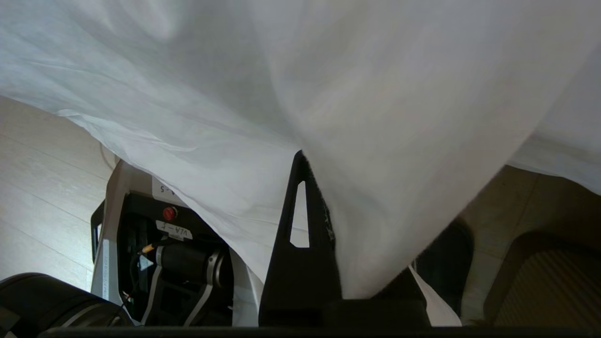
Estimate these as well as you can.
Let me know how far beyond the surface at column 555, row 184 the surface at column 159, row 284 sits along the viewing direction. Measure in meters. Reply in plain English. 0.101 m.
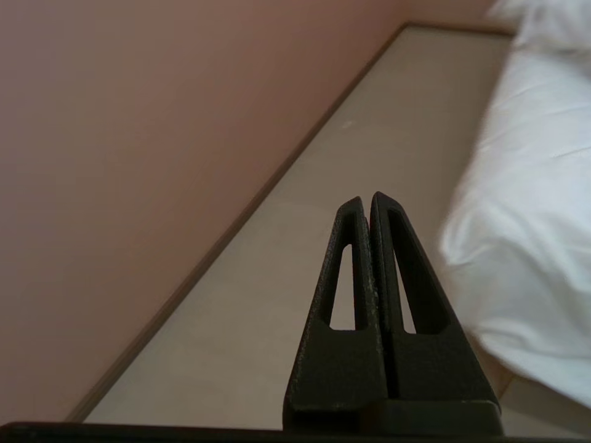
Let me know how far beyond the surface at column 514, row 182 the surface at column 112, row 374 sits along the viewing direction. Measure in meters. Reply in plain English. 0.466 m.
